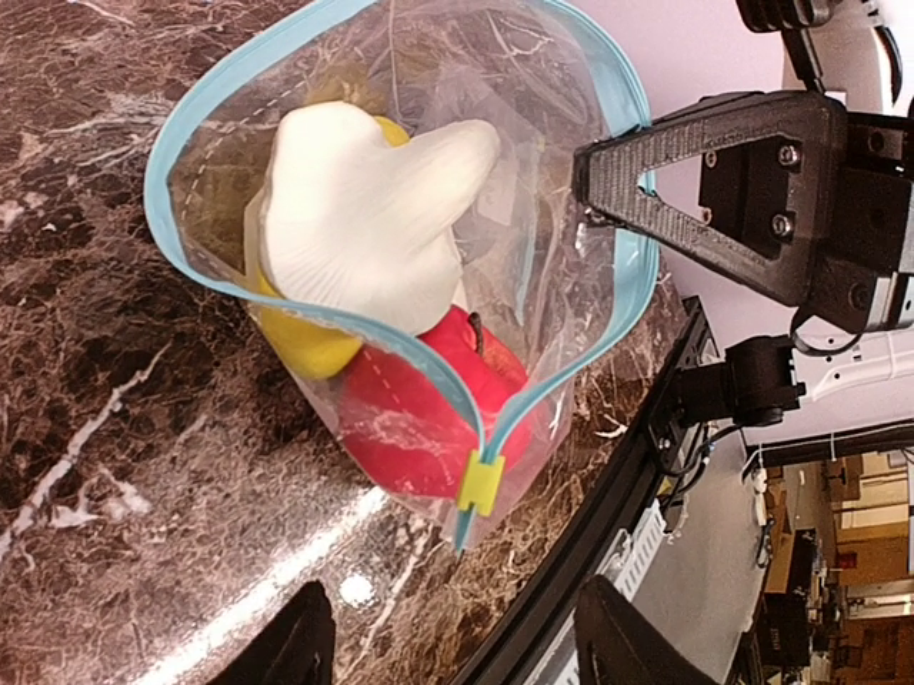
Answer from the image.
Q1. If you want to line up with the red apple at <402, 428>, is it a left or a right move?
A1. Left.

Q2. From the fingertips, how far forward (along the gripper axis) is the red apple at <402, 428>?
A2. Approximately 7.2 cm.

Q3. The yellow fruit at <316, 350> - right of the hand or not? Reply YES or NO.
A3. NO.

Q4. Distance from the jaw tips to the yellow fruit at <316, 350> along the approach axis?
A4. Approximately 8.0 cm.

